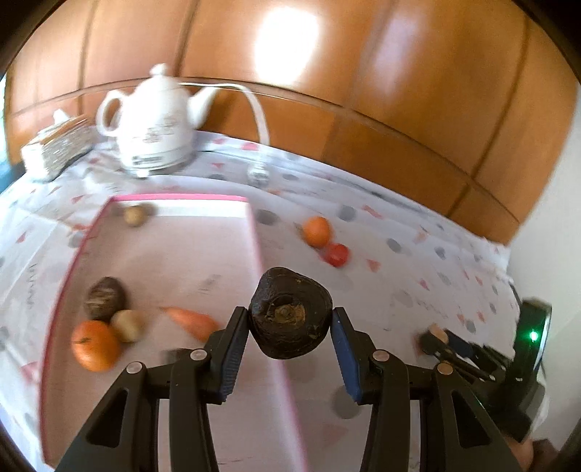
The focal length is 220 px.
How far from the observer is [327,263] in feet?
0.88

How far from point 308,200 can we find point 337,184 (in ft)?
0.41

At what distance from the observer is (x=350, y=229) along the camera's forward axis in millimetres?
341

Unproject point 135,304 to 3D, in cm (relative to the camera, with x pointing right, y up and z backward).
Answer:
(-13.5, -4.6, -16.0)

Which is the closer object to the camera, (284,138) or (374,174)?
(284,138)

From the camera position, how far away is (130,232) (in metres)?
0.21

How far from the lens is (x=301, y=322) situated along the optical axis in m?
0.11

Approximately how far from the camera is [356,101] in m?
0.36

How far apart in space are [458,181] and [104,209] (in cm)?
71.7

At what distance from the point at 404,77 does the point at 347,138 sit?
7.83 inches

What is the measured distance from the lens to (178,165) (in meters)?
0.34

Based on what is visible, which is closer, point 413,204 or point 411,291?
point 411,291

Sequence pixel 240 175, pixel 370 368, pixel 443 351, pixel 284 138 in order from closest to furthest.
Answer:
1. pixel 370 368
2. pixel 443 351
3. pixel 240 175
4. pixel 284 138

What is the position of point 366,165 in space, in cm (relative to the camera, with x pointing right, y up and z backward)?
(17.6, 19.7, -45.6)

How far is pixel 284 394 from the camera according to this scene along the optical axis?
122 millimetres

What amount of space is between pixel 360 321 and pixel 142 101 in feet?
1.43

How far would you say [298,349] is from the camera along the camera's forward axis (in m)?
0.11

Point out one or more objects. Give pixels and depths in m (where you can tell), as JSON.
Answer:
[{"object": "pale small fruit", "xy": [127, 325], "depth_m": 0.126}, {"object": "pink-edged tray", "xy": [206, 260], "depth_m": 0.219}, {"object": "carrot", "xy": [193, 321], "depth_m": 0.154}, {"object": "patterned tissue box", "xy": [55, 145]}]
